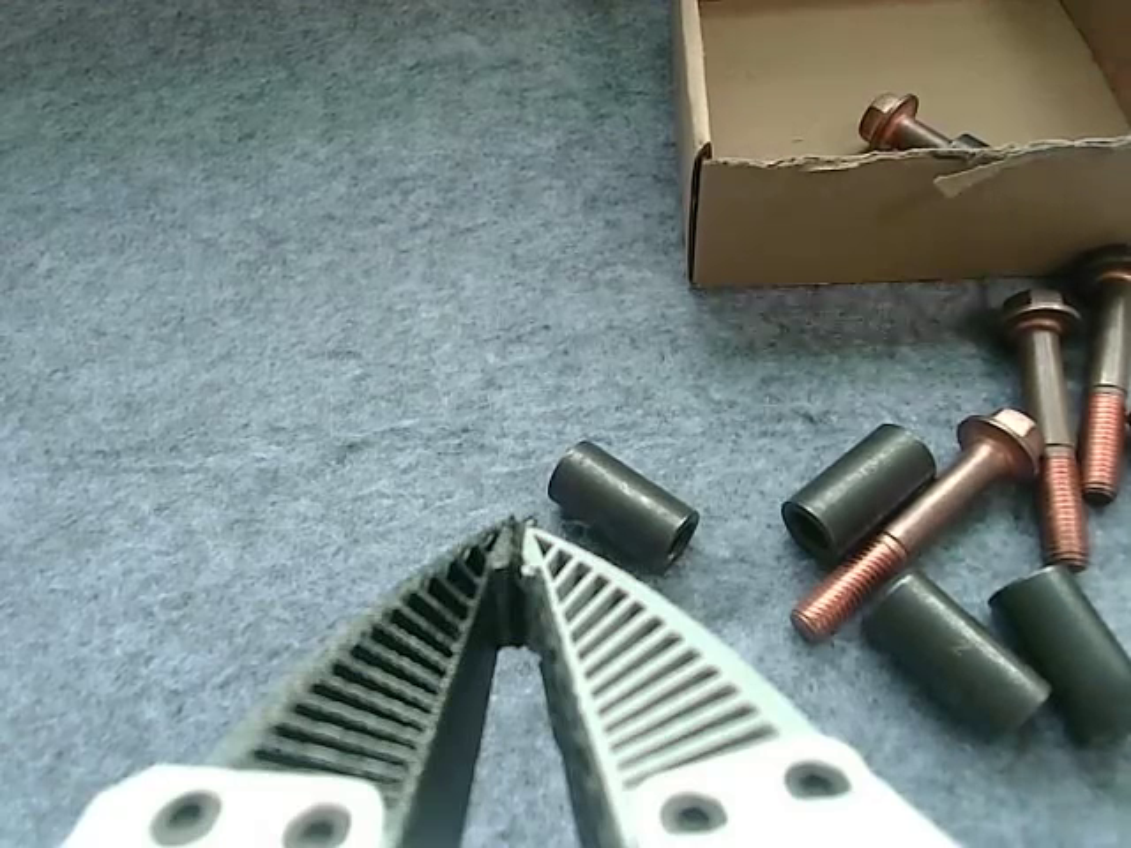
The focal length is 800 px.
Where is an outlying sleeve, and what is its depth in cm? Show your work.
Position in the image: (622, 504)
Opposite edges: (599, 539), (641, 475)
Span in the image = sqrt((641 - 599)**2 + (539 - 475)**2) = 77 px
True span ~ 1.9 cm
Distance from the camera = focal length * true span / span in the image = 800 * 1.9 / 77 = 19.7 cm
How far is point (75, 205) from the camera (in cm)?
29.2
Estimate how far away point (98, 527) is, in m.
0.217
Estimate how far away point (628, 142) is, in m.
0.282
